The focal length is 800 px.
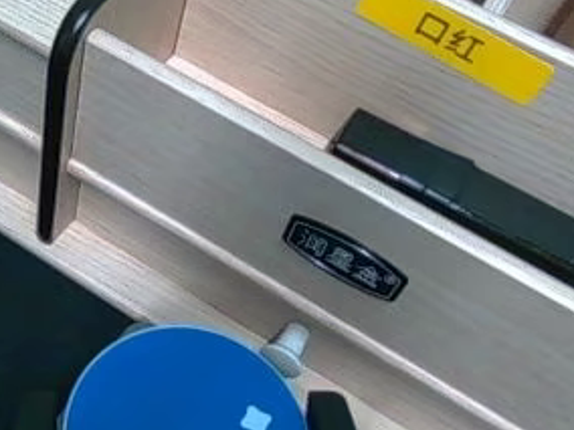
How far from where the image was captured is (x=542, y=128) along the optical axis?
0.21m

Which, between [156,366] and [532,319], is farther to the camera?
[532,319]

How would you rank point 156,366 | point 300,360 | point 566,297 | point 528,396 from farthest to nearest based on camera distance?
1. point 300,360
2. point 528,396
3. point 566,297
4. point 156,366

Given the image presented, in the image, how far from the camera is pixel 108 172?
21.4 centimetres

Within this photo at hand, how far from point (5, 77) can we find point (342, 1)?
0.09m

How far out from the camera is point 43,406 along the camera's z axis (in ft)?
0.48

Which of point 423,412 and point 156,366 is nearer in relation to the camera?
point 156,366

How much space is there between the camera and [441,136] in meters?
0.23

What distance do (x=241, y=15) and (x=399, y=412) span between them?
0.12 meters

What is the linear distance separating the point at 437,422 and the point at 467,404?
22mm

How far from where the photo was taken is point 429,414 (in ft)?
0.75

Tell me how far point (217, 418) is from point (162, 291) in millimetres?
96

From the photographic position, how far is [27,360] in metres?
0.22

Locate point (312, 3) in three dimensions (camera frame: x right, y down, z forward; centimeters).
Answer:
(0.6, -5.8, 21.7)

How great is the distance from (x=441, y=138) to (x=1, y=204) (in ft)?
0.45

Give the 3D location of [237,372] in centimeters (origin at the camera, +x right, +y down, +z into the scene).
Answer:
(-1.0, 3.1, 15.9)

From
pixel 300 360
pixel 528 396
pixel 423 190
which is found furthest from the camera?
pixel 300 360

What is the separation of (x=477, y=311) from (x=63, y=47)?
112 mm

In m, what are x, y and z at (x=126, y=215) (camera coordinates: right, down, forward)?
(-0.047, 0.000, 0.231)

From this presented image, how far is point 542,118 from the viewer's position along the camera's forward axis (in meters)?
0.21

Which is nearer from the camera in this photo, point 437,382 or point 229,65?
point 437,382

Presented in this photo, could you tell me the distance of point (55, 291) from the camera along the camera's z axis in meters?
0.24

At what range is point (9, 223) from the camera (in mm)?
244
